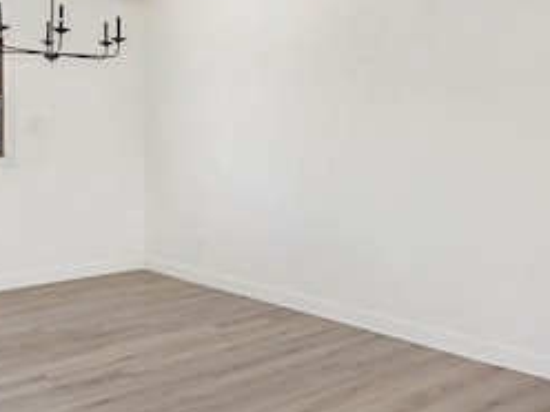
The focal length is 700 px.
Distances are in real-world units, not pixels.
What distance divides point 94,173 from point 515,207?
154 inches

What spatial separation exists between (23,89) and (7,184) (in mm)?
818

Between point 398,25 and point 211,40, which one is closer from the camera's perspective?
point 398,25

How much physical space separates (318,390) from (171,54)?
3.71 m

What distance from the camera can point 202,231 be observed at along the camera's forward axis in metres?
6.10

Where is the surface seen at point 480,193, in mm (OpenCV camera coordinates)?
(1171, -78, 4038)

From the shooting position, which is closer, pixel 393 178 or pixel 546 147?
pixel 546 147

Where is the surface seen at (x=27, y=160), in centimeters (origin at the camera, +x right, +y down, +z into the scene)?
(-211, -40, 597)

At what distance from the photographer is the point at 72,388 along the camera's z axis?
3.62 m

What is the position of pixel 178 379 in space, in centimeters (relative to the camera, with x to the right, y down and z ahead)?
(-51, 90, 377)

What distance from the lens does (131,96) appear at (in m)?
6.59

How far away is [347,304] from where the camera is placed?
4.90 meters

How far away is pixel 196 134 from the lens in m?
6.10

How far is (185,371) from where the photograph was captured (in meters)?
3.91

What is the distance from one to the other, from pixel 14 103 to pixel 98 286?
1.71 metres

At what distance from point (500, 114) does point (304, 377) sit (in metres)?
1.79

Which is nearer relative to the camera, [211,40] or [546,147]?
[546,147]

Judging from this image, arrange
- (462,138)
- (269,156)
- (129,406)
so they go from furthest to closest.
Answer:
1. (269,156)
2. (462,138)
3. (129,406)

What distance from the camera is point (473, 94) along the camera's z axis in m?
4.01

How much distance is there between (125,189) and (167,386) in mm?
3269

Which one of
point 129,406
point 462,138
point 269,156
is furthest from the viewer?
point 269,156

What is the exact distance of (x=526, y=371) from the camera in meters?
3.88

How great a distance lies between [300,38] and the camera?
16.6ft
